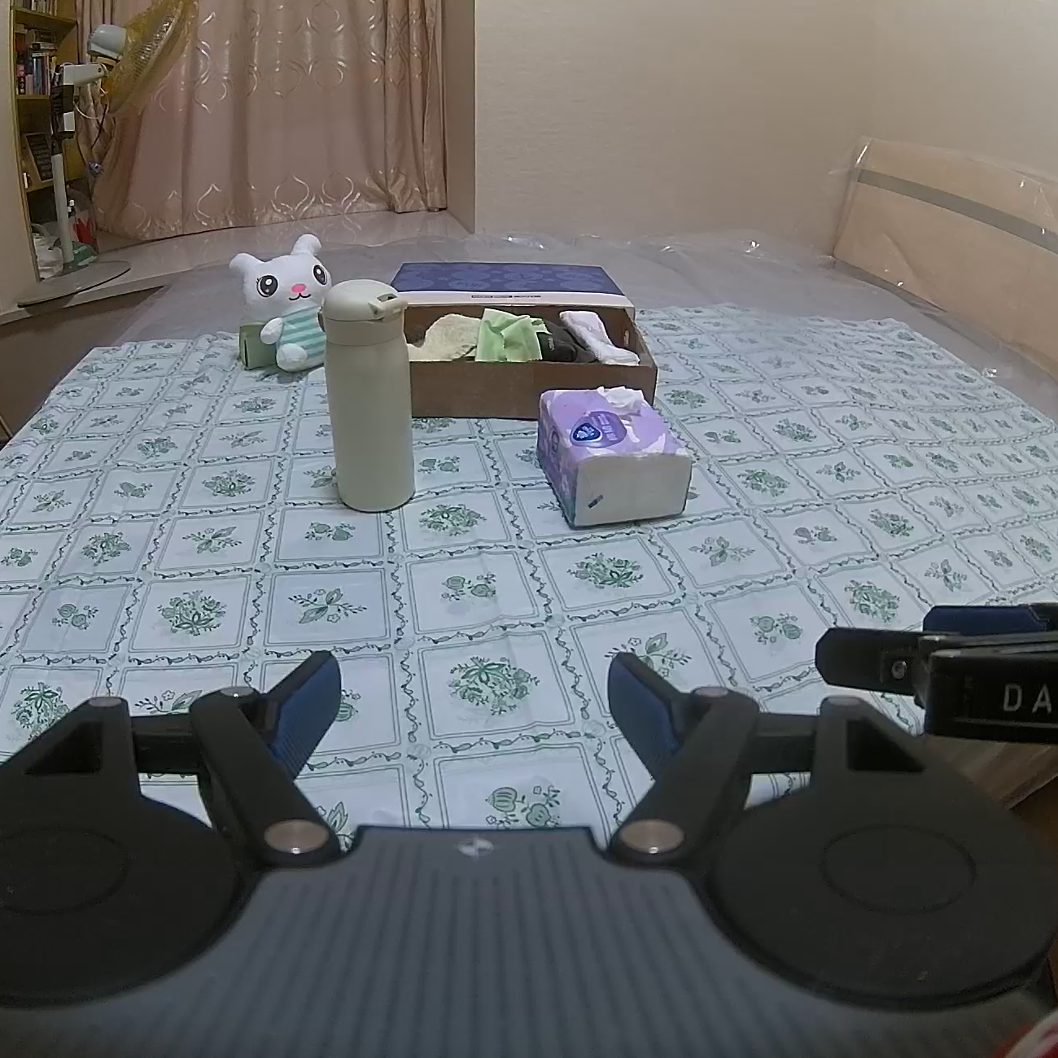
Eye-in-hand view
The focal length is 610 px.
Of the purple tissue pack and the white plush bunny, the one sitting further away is the white plush bunny.
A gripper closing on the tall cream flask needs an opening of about 64 millimetres.
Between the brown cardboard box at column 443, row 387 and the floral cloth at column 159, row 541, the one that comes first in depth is the floral cloth.
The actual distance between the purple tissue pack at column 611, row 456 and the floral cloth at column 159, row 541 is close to 374 millimetres.
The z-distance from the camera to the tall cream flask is 436 millimetres.
